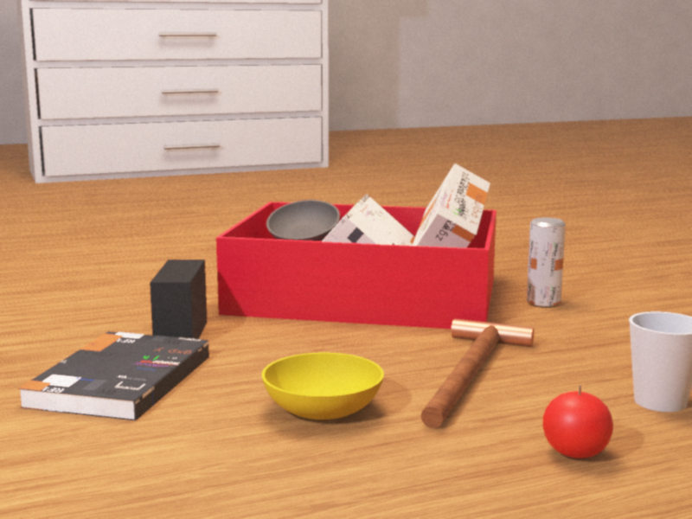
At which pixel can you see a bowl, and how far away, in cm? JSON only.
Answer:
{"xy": [323, 381], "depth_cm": 111.7}

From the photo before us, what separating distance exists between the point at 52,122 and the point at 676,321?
6.437 ft

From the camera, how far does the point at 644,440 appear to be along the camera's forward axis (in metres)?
0.992

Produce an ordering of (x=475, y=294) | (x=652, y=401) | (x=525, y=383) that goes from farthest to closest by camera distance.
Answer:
(x=475, y=294)
(x=525, y=383)
(x=652, y=401)

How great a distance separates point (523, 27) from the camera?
4147 millimetres

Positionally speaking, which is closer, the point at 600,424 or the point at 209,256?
the point at 600,424

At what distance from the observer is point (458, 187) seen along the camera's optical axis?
1.478m

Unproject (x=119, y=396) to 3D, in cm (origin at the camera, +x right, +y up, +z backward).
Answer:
(-25.1, -15.2, -104.5)

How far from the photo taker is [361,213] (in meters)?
1.475

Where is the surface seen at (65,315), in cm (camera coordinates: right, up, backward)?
(-42.4, -8.4, -141.9)

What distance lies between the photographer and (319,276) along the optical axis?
1.375m

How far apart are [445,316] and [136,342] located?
1.435 feet

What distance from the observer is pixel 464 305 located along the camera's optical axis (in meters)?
1.344

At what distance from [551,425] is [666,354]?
0.633 ft

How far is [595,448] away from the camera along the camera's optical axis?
3.042 ft

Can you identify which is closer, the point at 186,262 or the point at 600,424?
the point at 600,424

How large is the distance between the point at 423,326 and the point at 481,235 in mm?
311

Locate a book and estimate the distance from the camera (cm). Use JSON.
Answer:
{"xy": [115, 375], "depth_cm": 110.7}

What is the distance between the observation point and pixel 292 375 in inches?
43.72
